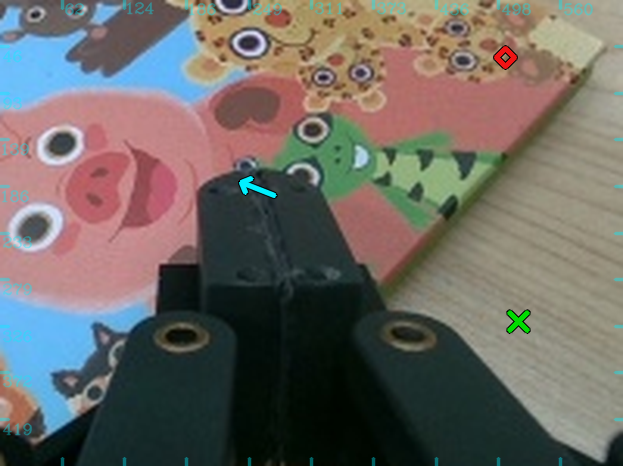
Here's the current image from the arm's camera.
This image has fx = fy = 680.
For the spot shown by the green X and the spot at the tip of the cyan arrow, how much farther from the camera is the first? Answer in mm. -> 29 mm.
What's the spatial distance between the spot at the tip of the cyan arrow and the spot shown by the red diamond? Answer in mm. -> 75 mm.
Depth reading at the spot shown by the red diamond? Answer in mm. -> 146 mm.
